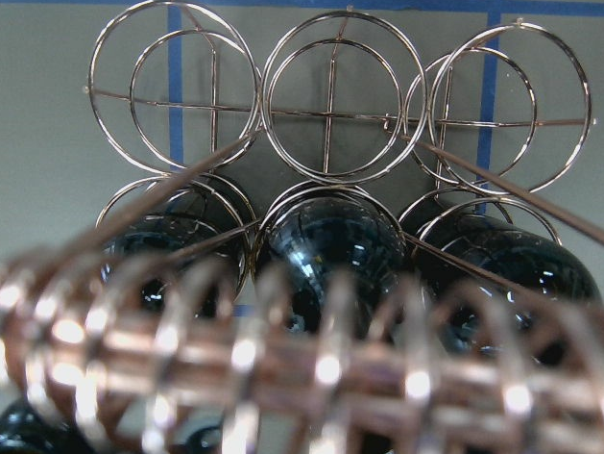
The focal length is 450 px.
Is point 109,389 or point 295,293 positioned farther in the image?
point 295,293

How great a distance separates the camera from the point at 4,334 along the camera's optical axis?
11.7 cm

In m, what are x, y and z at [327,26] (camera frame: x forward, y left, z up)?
(0.330, -0.019, 0.148)

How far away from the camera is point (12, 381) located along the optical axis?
113 millimetres

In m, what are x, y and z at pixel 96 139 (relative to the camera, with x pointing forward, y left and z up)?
(0.344, 0.158, 0.067)

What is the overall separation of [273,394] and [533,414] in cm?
6.7

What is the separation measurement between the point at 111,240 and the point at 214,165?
15.2 centimetres

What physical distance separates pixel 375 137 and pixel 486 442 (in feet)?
0.878

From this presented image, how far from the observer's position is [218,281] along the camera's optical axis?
0.214 m

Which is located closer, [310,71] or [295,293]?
[295,293]

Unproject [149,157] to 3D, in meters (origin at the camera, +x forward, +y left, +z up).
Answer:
(0.346, 0.118, 0.054)

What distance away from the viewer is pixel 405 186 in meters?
0.349

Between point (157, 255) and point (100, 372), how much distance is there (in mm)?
96

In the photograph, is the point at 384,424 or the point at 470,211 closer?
the point at 384,424

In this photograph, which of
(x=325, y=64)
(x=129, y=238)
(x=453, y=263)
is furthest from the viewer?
(x=325, y=64)

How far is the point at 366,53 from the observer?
1.097 feet

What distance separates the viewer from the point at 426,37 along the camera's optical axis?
33.2 centimetres

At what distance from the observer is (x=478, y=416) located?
0.112 metres

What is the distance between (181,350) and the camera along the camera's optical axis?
0.090 metres

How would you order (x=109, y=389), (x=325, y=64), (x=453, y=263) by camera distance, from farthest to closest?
(x=325, y=64), (x=453, y=263), (x=109, y=389)

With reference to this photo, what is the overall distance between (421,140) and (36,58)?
0.975ft

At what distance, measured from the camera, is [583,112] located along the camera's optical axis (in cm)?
34.1

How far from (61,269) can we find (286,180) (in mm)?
239
